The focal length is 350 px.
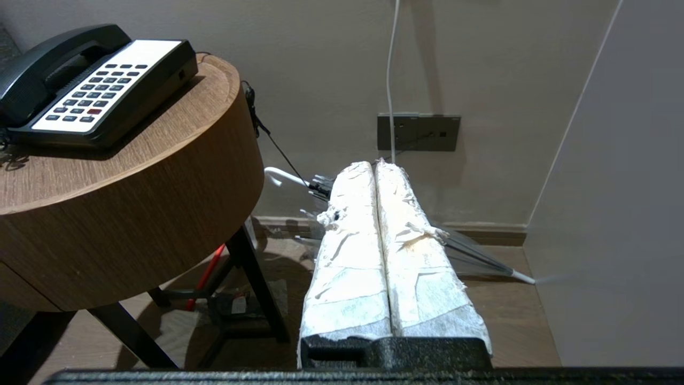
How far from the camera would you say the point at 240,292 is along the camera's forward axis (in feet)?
2.986

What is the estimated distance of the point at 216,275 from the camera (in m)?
0.916

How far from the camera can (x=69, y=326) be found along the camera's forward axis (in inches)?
35.21

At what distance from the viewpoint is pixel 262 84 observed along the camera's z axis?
72.5cm

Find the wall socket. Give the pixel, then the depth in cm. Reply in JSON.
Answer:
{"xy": [418, 132], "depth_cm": 76.2}

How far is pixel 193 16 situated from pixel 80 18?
0.234 m

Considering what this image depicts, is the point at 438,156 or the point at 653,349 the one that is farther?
the point at 438,156

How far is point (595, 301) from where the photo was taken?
60.4cm

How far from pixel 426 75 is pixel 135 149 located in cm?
52.8

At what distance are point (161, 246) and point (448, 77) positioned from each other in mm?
579

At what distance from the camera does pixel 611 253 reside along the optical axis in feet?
1.833

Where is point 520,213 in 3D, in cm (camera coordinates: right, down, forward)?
(46.8, 5.0, 90.7)

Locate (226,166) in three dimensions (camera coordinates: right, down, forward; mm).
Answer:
(-145, -34, 423)

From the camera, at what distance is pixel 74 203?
0.311 metres

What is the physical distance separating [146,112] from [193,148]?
99mm

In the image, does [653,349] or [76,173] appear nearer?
[76,173]

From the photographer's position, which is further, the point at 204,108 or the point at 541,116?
the point at 541,116

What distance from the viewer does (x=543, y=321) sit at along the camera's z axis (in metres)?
0.811
